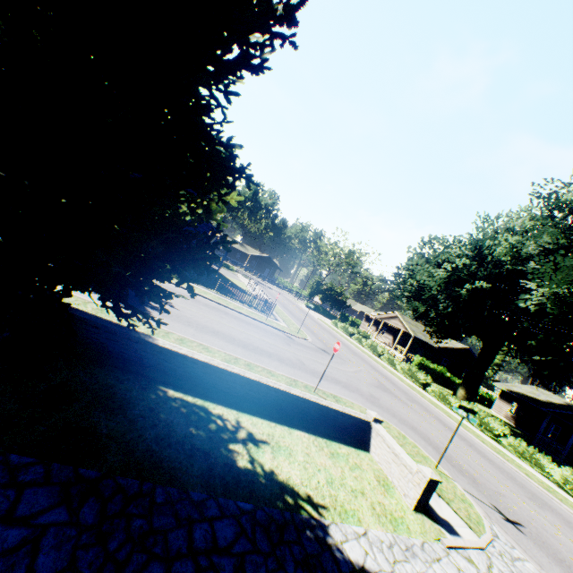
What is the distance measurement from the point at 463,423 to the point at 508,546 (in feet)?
50.0

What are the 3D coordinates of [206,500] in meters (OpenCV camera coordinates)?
(-1.30, 3.46, 4.64)

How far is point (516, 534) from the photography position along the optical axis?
8648 millimetres

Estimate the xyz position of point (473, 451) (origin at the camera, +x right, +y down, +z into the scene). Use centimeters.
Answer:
(990, 876, 1520)

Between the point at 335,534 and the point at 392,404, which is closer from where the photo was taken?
the point at 335,534

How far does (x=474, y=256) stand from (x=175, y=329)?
83.5 feet

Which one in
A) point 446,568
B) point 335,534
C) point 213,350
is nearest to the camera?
point 335,534

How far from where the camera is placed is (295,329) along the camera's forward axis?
24297mm

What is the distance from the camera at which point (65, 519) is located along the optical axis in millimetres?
3449

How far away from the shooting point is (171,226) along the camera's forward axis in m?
4.50

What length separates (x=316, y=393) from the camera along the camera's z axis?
38.3 ft

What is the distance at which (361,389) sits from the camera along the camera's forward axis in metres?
16.1

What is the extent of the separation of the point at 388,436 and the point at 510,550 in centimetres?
387

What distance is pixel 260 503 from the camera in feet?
16.8

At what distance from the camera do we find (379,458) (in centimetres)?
873

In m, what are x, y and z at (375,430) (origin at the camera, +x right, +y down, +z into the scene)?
(2.90, 4.67, 9.31)

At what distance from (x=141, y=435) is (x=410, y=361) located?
43.4m

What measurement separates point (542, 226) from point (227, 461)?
114 ft

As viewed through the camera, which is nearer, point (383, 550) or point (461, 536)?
point (383, 550)

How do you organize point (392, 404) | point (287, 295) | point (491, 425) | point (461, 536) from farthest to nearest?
point (287, 295) → point (491, 425) → point (392, 404) → point (461, 536)

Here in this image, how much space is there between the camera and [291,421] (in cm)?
848

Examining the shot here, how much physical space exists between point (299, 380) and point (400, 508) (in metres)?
5.75

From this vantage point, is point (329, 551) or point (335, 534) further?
point (335, 534)
